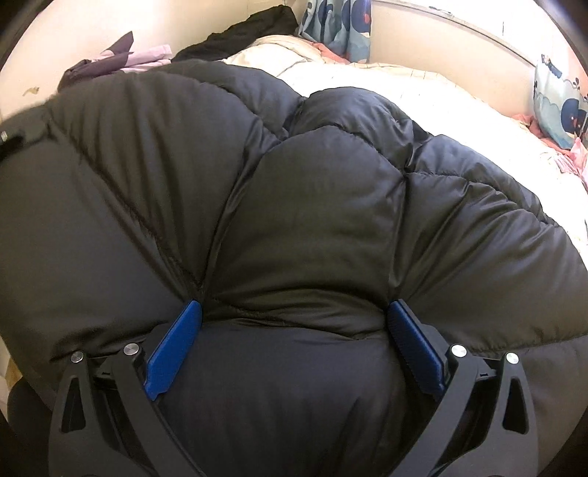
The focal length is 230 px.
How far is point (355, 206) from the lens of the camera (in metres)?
0.111

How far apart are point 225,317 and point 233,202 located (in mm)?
63

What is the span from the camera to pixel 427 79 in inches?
24.02

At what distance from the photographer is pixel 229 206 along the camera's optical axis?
122 millimetres

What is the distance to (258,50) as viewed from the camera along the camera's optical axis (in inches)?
25.99

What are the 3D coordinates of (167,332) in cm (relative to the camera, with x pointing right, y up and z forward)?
(-5.0, -3.8, 7.5)

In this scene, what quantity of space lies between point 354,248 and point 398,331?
0.151ft

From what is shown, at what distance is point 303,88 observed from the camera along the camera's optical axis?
0.568m

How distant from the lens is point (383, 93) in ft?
1.832

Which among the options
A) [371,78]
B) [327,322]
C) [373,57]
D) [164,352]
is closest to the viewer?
[164,352]

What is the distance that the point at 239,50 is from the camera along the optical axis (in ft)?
2.239

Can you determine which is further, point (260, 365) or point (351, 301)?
point (351, 301)

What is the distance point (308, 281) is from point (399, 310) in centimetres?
4.6

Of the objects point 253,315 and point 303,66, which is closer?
point 253,315

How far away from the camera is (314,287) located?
4.01 inches

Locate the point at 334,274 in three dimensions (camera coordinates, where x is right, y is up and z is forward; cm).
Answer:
(1.9, -1.7, 10.2)

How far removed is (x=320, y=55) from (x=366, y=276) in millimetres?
1063

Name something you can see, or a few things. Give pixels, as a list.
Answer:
- blue-patterned pillow (558, 102)
